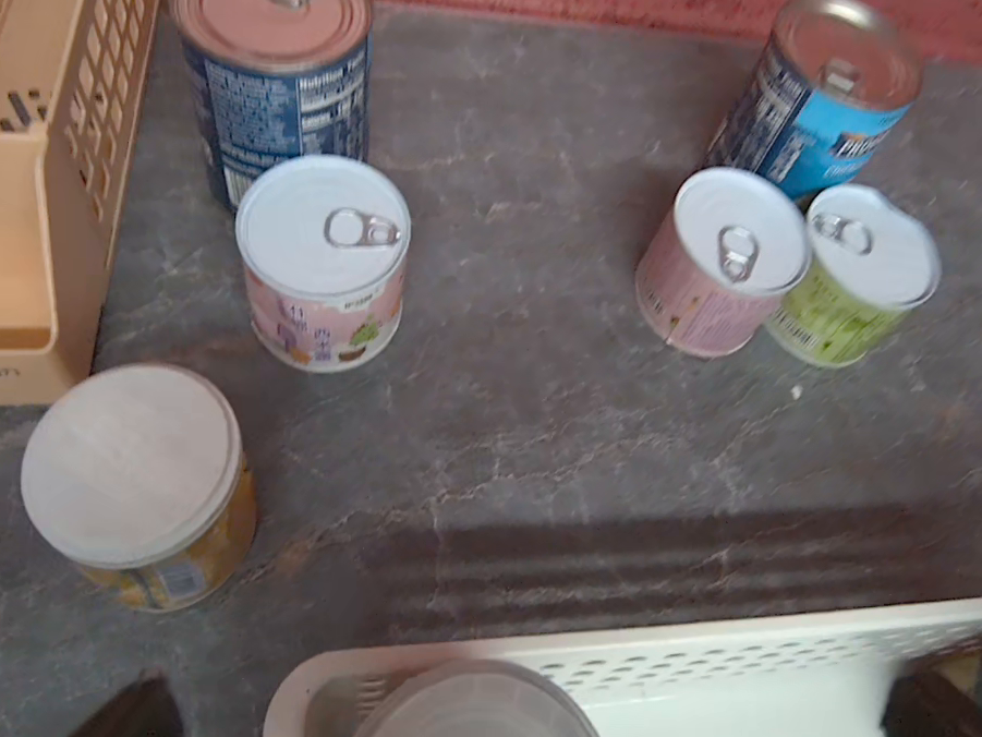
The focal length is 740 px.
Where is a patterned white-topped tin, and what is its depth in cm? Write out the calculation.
Location: (322, 264)
Edge pixels: (245, 279), (408, 247)
Apparent span = sqrt((408 - 245)^2 + (279 - 247)^2) = 166 px
Physical span ≈ 7.0 cm
Depth = focal length * physical span / apparent span = 740 * 7.0 / 166 = 31.2 cm
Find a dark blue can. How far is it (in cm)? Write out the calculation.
Location: (277, 76)
Edge pixels: (192, 82), (370, 40)
Apparent span = sqrt((370 - 192)^2 + (82 - 40)^2) = 183 px
Physical span ≈ 7.7 cm
Depth = focal length * physical span / apparent span = 740 * 7.7 / 183 = 31.1 cm
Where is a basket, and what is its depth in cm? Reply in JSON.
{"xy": [740, 630], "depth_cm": 25.7}
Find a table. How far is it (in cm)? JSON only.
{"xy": [627, 439], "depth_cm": 37.2}
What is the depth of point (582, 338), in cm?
39.9
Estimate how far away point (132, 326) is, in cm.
34.9
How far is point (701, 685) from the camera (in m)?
0.31
